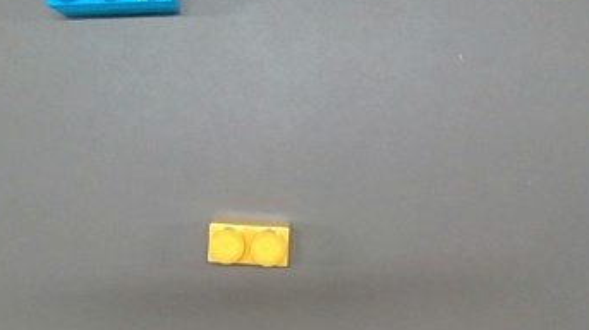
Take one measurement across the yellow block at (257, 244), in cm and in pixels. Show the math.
Actual size ≈ 6.1 cm
Endpoints: (208, 242), (287, 246)
Size in pixels = √((287 − 208)² + (246 − 242)²) = 79 px
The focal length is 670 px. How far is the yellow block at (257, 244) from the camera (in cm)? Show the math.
Distance from the camera = focal length × actual size ÷ size in pixels = 670 × 6.1 ÷ 79 = 51.7 cm
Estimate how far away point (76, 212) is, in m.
0.553
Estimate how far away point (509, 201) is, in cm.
55.7
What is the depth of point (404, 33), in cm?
53.8
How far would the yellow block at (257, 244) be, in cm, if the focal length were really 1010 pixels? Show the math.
Distance from the camera = focal length × actual size ÷ size in pixels = 1010 × 6.1 ÷ 79 = 78.0 cm
